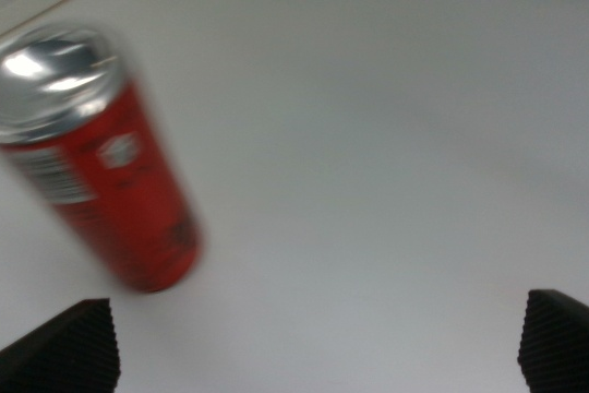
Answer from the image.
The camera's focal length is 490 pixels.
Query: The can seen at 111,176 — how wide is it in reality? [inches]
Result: Approximately 2.3 in.
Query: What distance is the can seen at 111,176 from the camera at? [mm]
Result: Approximately 208 mm.
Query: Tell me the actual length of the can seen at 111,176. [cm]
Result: Estimated 13.7 cm.
